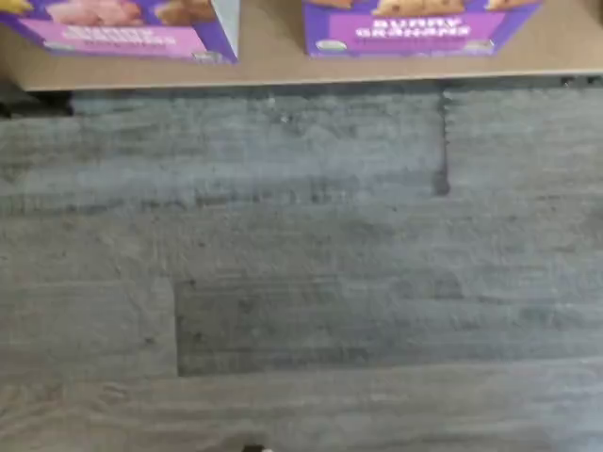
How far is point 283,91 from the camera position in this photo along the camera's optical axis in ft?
1.622

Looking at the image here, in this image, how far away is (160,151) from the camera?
49.7 cm

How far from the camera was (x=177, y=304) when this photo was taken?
494 millimetres

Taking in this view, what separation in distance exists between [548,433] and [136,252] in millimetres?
385

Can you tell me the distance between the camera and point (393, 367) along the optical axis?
1.603ft

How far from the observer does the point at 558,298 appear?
48.6 centimetres

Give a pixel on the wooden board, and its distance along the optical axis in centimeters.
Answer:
(273,52), 42.2 centimeters

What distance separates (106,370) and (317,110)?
0.952 ft

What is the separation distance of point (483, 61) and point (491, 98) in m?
0.076

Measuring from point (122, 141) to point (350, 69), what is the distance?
21.1 centimetres

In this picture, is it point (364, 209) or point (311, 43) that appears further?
point (364, 209)

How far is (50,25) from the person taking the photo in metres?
0.348

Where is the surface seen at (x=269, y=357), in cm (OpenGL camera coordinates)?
(-3.4, -10.5, -49.2)

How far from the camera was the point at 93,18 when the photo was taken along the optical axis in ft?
1.080

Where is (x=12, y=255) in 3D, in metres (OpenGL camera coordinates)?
(-0.258, -0.017, -0.498)

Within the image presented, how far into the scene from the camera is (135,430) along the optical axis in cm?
49.4
